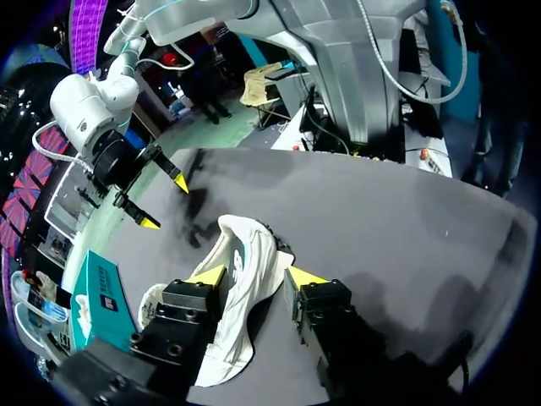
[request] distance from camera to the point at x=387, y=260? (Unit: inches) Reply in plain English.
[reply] The point at x=387, y=260 has a depth from the camera of 8 inches.
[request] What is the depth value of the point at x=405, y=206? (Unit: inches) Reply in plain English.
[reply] The point at x=405, y=206 has a depth from the camera of 9 inches.
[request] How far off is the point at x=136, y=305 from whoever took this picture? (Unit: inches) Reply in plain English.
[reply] The point at x=136, y=305 is at a depth of 14 inches.
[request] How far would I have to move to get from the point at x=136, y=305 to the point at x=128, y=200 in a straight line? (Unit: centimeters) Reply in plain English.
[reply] The point at x=136, y=305 and the point at x=128, y=200 sit about 33 centimeters from each other.
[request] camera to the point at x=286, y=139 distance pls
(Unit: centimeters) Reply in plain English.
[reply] The point at x=286, y=139 is at a depth of 85 centimeters.
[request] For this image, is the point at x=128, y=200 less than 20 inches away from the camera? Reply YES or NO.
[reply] YES
